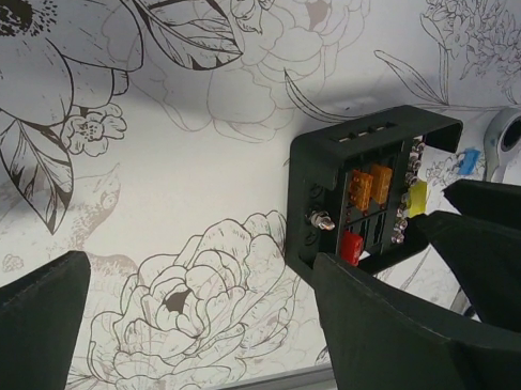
Does the blue fuse seen at column 469, row 157 lie on the left-hand or right-hand side of the gripper?
Answer: right
How much reach is still needed along the approach axis to get level with the tiny yellow plastic fuse seen at column 419, row 189?
Answer: approx. 7.5 cm
Looking down the gripper's axis, how far ahead of the tips is the blue fuse seen at column 469, row 157?
Answer: approx. 13.3 cm
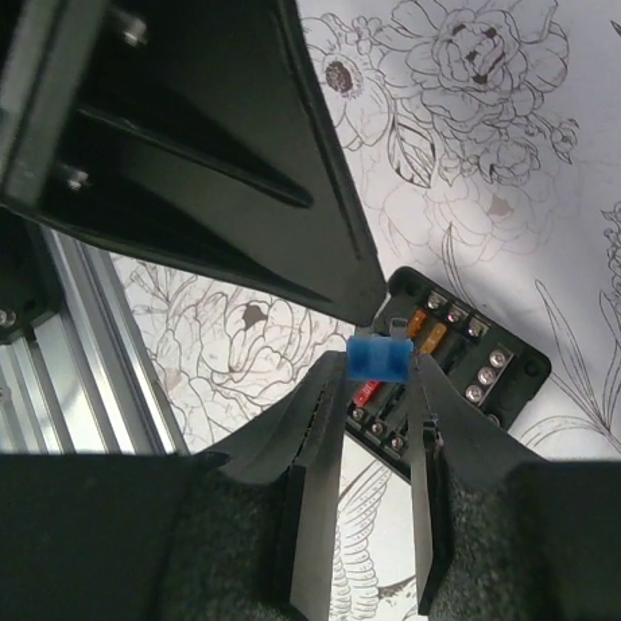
Does the yellow fuse seen at column 439, row 330 lie on the left-hand or right-hand side of the gripper?
Answer: right
How much reach is still needed along the approach axis to get level with the yellow fuse seen at column 439, row 330?
Answer: approx. 6.9 cm
